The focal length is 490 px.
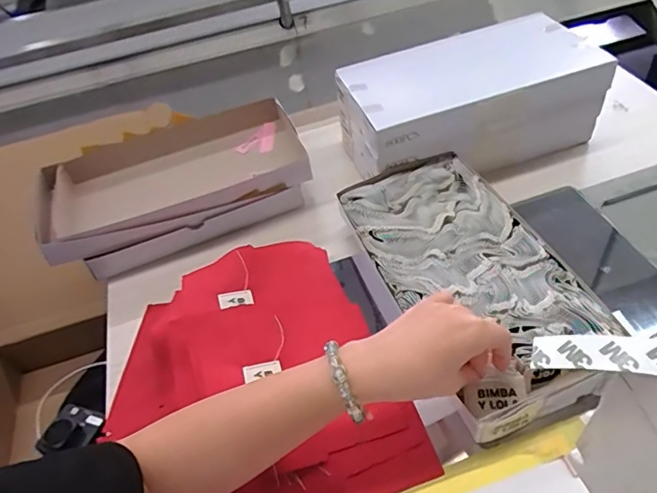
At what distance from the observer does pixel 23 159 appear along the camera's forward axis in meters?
0.789

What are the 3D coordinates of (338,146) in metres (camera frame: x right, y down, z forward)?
(0.015, -0.152, 0.749)

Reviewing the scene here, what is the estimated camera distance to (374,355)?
0.354 meters

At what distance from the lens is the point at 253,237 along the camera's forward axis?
65.5 cm

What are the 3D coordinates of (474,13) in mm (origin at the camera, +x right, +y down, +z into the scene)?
(338, -538, 1138)

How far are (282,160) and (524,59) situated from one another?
0.356 metres

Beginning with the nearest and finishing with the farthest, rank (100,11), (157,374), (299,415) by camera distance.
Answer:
1. (299,415)
2. (157,374)
3. (100,11)

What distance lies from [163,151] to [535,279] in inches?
20.26

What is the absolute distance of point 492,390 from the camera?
1.375 feet

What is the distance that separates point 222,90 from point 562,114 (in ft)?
2.311

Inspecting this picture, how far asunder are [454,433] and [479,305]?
11.8 cm

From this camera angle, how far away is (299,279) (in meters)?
0.533

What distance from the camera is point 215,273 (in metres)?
0.543

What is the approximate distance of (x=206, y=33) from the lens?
1062 mm

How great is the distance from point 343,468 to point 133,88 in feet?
2.985

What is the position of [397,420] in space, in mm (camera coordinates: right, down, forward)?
(60, 150, 426)

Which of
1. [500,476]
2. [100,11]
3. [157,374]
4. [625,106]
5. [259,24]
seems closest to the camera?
[500,476]

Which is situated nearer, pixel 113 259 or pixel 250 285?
pixel 250 285

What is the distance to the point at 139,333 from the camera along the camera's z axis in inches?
21.41

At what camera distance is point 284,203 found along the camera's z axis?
649 mm

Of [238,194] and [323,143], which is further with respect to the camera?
[323,143]

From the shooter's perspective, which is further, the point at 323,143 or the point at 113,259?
the point at 323,143

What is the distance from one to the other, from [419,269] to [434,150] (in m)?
0.179
